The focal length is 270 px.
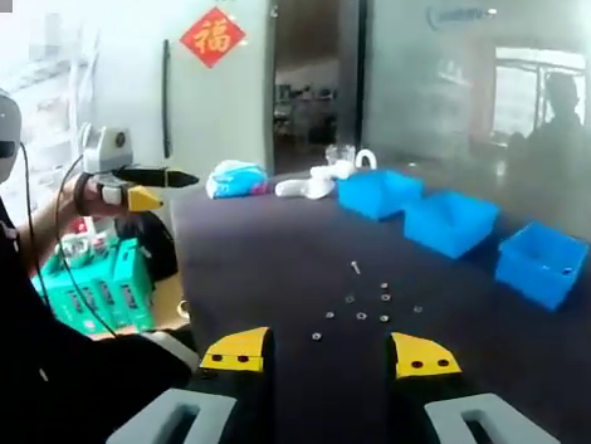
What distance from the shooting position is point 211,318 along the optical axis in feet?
0.868

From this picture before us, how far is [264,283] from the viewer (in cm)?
32.3

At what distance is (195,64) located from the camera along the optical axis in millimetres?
1426

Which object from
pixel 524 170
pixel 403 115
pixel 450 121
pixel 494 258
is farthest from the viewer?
pixel 403 115

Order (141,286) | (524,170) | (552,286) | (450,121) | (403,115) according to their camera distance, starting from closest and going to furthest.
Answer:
1. (552,286)
2. (524,170)
3. (450,121)
4. (403,115)
5. (141,286)

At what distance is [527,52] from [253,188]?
2.485 feet

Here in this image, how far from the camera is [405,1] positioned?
0.595 m

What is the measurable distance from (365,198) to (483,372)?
0.379 m

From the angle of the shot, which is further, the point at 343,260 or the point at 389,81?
the point at 389,81

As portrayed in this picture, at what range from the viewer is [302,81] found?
55.44 inches

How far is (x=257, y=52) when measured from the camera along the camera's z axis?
1.519 metres

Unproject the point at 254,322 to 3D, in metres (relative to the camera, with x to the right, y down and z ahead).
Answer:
(-0.045, 0.104, 0.262)

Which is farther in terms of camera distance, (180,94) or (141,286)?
(180,94)

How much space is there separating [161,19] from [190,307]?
6.059 ft

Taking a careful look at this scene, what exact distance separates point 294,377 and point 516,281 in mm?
297

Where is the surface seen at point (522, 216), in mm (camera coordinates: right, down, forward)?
(554, -5, 482)

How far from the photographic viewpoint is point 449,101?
60.2 centimetres

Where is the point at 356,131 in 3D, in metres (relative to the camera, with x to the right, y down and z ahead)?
(0.222, -0.338, 0.935)

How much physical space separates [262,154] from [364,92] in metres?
1.065

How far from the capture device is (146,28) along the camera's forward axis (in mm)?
1195

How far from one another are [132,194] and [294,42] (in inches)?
60.07

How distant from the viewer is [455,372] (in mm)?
66
